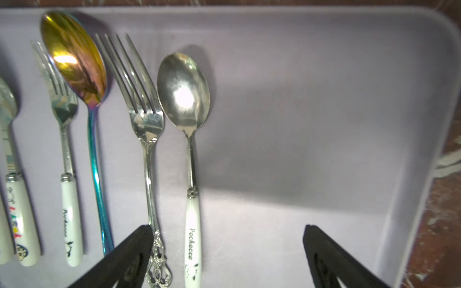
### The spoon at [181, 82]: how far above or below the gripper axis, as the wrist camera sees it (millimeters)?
up by 73

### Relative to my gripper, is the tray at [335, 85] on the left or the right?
right

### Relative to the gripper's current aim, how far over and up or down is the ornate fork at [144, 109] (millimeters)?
left by 64; up by 53

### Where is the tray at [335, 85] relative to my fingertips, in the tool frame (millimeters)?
right by 73; up by 71; forward by 52

